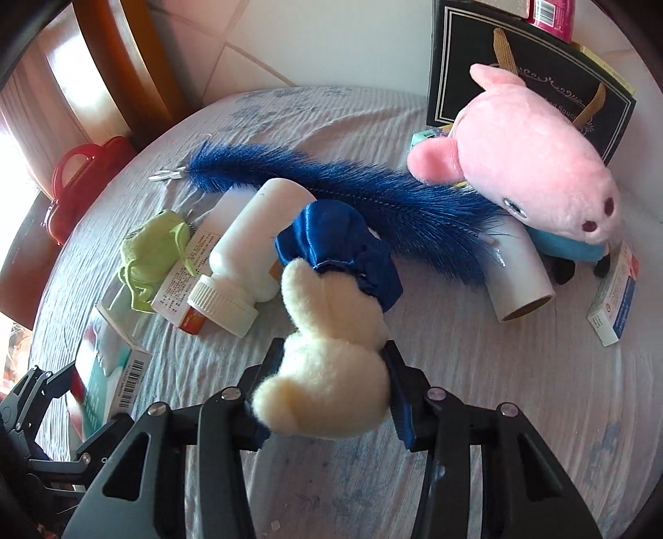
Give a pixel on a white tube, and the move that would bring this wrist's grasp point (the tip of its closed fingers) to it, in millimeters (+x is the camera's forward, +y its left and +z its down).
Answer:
(519, 270), offset (-4, -114, -43)

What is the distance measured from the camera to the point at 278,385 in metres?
0.075

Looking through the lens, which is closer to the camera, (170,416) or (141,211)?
(170,416)

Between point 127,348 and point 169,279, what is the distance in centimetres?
7.1

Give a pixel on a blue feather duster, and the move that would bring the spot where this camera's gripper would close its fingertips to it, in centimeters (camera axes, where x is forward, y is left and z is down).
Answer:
[353, 194], offset (5.3, -1.6, -10.1)

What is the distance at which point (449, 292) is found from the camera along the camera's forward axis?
0.548 feet

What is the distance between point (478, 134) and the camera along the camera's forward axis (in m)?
0.096

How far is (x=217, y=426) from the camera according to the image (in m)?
0.061

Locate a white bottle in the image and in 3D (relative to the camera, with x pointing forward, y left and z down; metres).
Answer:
[249,256], at (0.143, 0.047, -0.014)

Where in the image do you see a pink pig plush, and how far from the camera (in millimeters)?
(534,166), 72 millimeters

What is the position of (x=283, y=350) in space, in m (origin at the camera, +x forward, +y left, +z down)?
(0.095, 0.018, 0.027)

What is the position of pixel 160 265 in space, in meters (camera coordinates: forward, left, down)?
(0.168, 0.133, -0.012)

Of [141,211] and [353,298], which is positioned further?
[141,211]

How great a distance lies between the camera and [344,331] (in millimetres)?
91

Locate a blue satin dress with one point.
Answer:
(339, 244)

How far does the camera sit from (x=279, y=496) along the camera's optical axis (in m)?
0.117

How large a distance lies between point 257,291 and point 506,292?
15.2 centimetres

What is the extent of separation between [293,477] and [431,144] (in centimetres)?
22.0

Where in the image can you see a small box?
(613, 297)

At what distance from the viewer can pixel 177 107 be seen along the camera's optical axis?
0.400m

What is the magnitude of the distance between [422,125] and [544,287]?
0.840ft

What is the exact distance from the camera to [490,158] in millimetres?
94

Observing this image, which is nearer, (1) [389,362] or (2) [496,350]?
(1) [389,362]
